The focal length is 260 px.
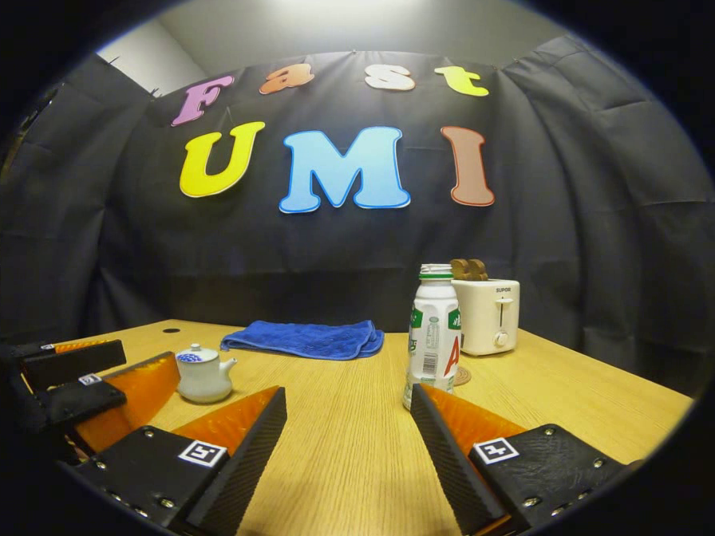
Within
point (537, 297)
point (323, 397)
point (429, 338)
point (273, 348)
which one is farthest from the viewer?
point (537, 297)

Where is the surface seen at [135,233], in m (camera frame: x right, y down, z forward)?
(-0.740, -0.146, 0.603)

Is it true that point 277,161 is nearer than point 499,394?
No

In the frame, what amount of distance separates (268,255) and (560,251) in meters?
0.871

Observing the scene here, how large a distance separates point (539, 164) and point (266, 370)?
1005mm

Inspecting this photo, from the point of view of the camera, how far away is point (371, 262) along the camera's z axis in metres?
0.646

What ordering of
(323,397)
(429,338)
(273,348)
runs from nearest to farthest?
(429,338) < (323,397) < (273,348)

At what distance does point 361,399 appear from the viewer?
0.990 feet

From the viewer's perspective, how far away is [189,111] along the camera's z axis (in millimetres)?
697

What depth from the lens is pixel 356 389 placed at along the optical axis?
13.06 inches

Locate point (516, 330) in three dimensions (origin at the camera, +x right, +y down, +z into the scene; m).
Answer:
(0.328, 0.140, 0.434)

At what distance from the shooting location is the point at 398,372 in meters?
0.398

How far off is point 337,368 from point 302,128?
0.742 m

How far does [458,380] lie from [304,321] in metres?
0.445

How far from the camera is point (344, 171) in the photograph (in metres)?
0.641

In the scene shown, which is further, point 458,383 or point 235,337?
point 235,337

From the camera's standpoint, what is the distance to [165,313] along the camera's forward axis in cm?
64.6

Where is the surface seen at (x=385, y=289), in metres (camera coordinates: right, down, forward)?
(0.071, 0.064, 0.649)

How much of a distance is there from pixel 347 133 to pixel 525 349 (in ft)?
2.575

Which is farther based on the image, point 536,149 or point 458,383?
point 536,149

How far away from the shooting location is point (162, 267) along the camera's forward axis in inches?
25.79

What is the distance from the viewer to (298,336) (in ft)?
1.655

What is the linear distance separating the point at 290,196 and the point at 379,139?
1.046 ft
